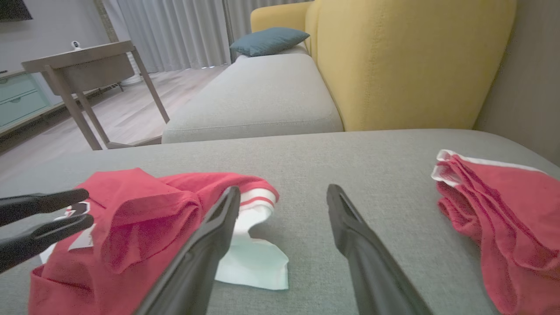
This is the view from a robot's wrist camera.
Please give distance of the spot at pixel (234, 95) from the yellow backrest at pixel (415, 66).
=> approximately 52.8 centimetres
The spot at pixel (334, 152) and the spot at pixel (215, 12): distance?
=> approximately 378.8 centimetres
Nearer to camera: the yellow backrest at pixel (415, 66), or the spot at pixel (174, 140)?
=> the yellow backrest at pixel (415, 66)
For this image, determine the depth of the spot at pixel (215, 12).
=> approximately 312.0 centimetres
Estimate how far from the lens the spot at pixel (288, 168) is.
=> approximately 33.1 centimetres
Looking at this photo, what's the depth of the spot at pixel (81, 173)?
=> approximately 40.4 centimetres
depth from camera for the spot at pixel (151, 210)
=> approximately 19.4 centimetres
